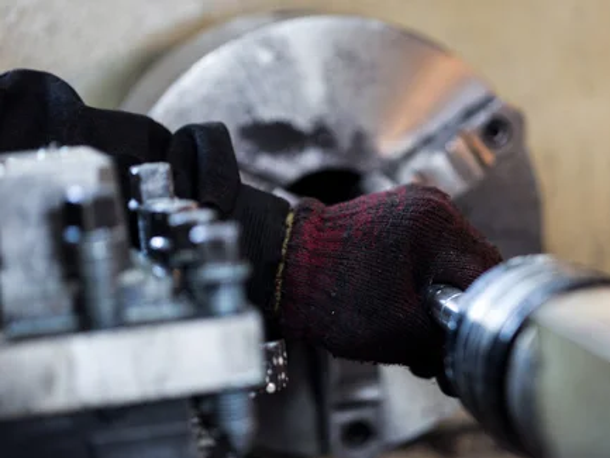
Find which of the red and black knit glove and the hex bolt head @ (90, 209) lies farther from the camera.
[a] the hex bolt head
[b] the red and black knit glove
b
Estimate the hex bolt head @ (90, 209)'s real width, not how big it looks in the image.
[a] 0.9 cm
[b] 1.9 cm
b
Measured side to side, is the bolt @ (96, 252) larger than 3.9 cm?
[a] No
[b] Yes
a
